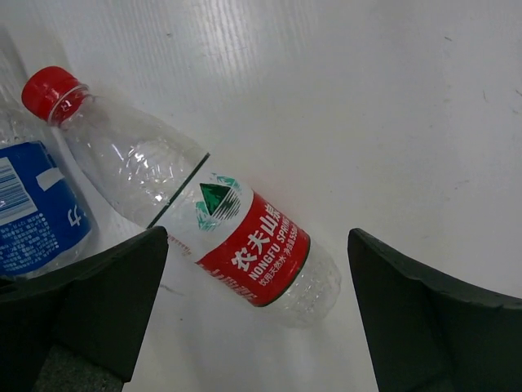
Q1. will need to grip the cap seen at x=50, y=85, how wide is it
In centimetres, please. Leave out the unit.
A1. 2.0

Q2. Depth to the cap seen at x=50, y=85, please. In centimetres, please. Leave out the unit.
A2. 18.2

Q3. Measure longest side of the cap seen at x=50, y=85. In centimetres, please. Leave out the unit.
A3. 3.1

